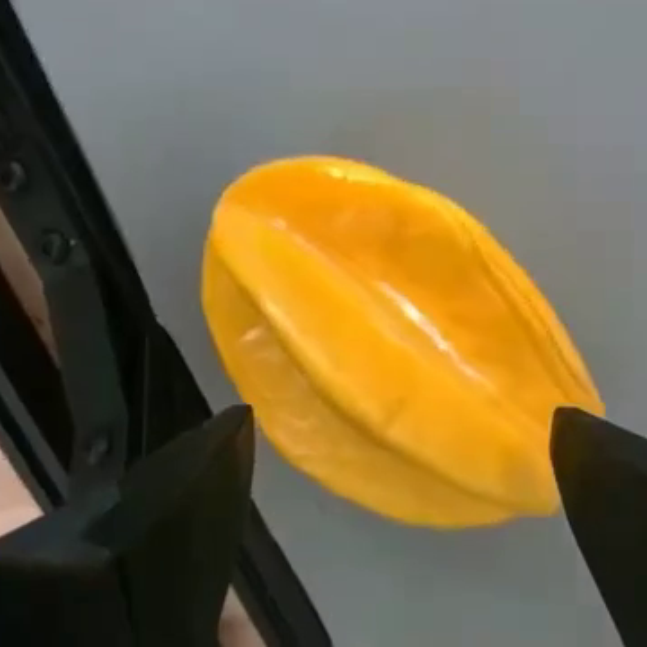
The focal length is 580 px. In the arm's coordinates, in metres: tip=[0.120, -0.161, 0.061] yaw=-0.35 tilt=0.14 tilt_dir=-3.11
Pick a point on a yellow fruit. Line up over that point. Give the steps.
Yellow fruit: at (390, 342)
Spot straight below the gripper: (406, 423)
Offset right in the picture: about -0.004 m
Offset up in the picture: about 0.012 m
Picture right, in the arm's axes = (cos(yaw), sin(yaw)) = (cos(-0.35), sin(-0.35)) = (0.939, -0.343)
Picture up, in the arm's axes = (-sin(yaw), cos(yaw)) = (0.343, 0.939)
Move = offset right * picture right + offset up * picture up = -0.004 * (0.939, -0.343) + 0.012 * (0.343, 0.939) = (0.000, 0.013) m
New position = tip + move = (0.120, -0.161) + (0.000, 0.013) = (0.120, -0.148) m
Length of the move = sqrt(0.000^2 + 0.013^2) = 0.013 m
Already lined up (within 0.02 m)? 0.013 < 0.02, so yes
